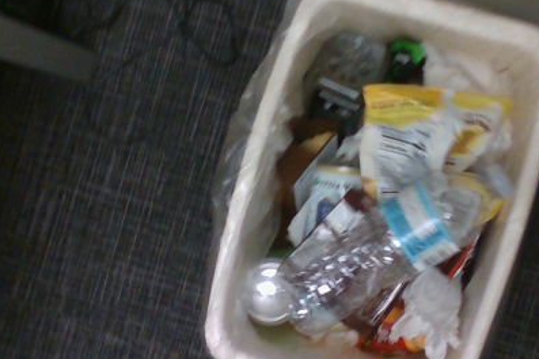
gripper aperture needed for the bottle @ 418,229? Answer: 6.2 cm
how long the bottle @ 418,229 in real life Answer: 18.0 cm
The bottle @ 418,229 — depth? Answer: 69.2 cm
